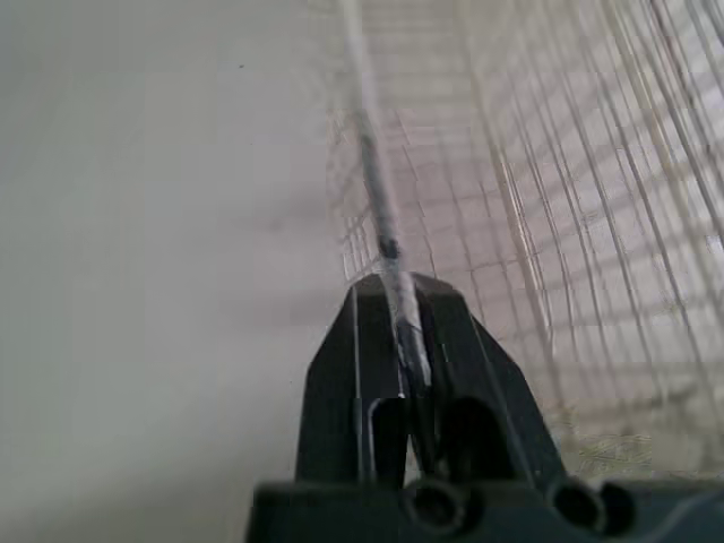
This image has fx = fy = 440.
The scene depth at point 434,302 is 7.5 cm.
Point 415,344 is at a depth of 7.0 cm.
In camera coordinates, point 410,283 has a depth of 7.6 cm.
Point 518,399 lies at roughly 6.4 cm from the camera.
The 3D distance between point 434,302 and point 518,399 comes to 2.1 cm.
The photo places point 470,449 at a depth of 6.3 cm.
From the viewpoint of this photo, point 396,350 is 6.9 cm away.
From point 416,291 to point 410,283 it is 0.2 cm.
